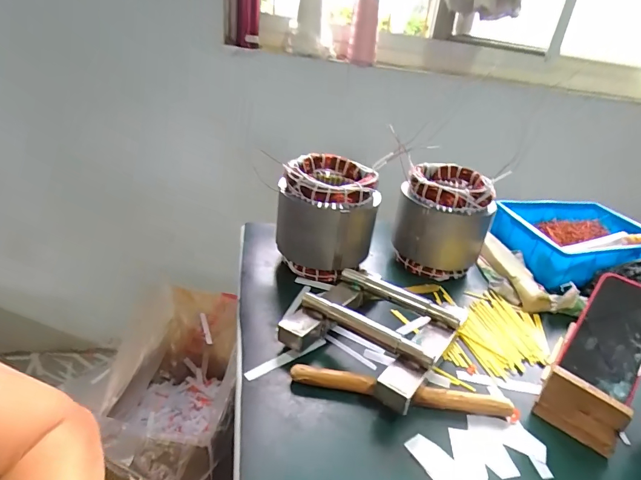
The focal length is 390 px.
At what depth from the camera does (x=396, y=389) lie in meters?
0.398

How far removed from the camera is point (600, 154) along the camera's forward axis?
1.408 meters

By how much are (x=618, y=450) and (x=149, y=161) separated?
1.595 metres

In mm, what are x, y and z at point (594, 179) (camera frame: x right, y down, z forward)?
(1092, -239, 1494)

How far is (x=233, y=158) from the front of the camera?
1.348m

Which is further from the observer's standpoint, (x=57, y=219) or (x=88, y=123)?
(x=57, y=219)

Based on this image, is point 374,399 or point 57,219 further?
point 57,219

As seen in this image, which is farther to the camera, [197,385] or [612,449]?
[197,385]

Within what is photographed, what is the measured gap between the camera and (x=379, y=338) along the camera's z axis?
0.453m

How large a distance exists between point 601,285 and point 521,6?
0.850 meters

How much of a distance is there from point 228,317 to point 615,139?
4.786 feet

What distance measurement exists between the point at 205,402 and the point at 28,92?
143.8 cm

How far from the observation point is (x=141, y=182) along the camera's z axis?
163.6 centimetres

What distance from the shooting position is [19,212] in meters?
1.777

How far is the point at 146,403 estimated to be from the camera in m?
1.065

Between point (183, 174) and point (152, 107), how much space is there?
0.810ft

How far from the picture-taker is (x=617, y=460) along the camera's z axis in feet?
1.322

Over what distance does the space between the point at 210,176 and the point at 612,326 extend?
1.290 metres

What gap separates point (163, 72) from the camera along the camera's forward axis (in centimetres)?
128.8

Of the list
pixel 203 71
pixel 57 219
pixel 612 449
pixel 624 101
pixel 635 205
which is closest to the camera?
pixel 612 449

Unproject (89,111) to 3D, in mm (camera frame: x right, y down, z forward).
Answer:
(-874, -489, 1561)

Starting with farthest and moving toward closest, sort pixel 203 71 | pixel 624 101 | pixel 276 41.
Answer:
pixel 624 101
pixel 203 71
pixel 276 41

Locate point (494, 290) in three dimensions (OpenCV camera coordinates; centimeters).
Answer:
(29.5, 8.6, 64.4)
